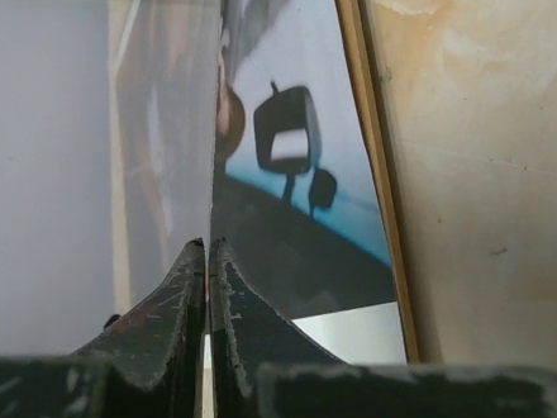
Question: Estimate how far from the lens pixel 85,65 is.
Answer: 687 mm

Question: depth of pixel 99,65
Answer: 694 mm

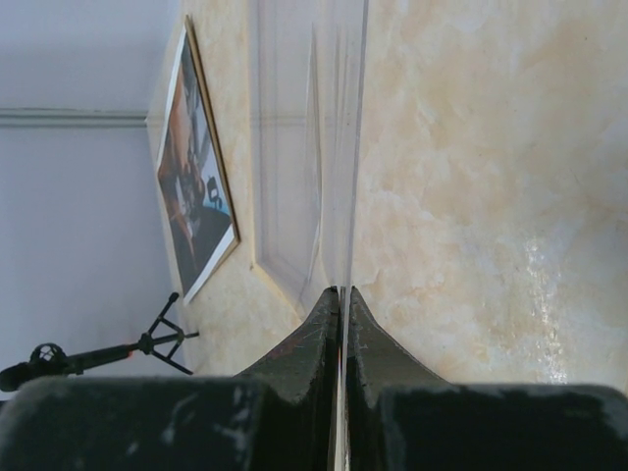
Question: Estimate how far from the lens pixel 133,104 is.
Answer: 975 mm

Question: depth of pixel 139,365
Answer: 979 mm

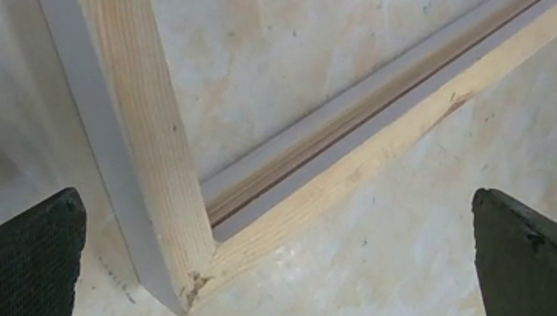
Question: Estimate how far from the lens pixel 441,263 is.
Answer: 315 mm

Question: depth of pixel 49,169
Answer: 157 mm

